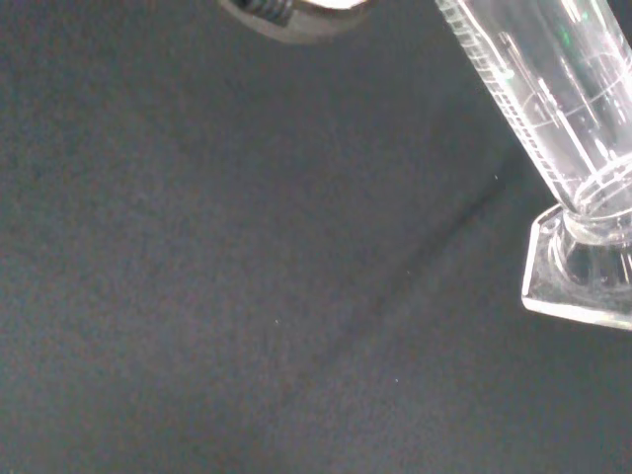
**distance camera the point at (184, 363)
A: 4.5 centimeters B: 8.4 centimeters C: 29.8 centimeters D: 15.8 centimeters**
C

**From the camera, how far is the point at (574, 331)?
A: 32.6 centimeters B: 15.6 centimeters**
A

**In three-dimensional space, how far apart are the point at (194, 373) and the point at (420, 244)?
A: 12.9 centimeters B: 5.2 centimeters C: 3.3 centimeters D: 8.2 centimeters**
A

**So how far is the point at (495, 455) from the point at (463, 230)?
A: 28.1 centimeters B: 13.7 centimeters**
B

